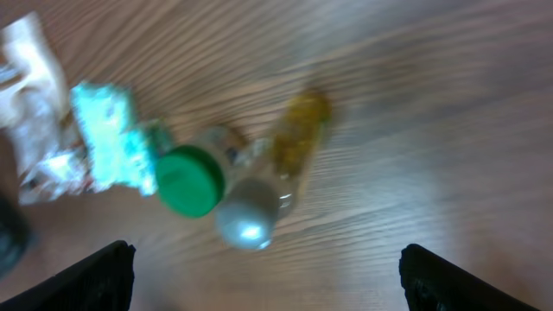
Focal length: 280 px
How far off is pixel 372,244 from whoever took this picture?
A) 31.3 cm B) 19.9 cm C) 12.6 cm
A

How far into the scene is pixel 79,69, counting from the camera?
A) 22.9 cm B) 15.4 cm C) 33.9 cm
C

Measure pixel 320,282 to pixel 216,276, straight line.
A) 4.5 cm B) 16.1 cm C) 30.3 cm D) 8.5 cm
B

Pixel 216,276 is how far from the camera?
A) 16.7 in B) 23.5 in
A

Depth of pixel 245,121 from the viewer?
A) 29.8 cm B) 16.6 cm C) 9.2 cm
A

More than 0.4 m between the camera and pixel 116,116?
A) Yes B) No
B

